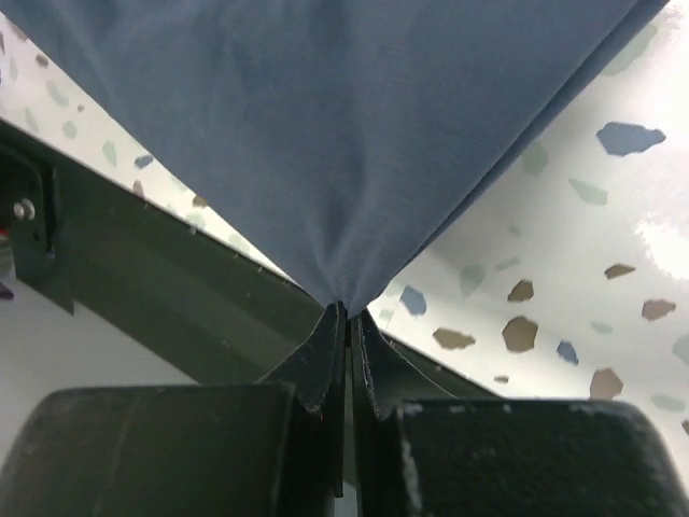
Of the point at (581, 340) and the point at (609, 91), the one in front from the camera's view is the point at (609, 91).
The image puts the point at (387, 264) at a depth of 149mm.
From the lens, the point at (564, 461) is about 30mm away.
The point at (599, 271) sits 165mm from the camera.
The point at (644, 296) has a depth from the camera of 161mm.
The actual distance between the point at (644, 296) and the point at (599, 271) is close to 19mm.
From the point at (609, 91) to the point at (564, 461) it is 152mm.
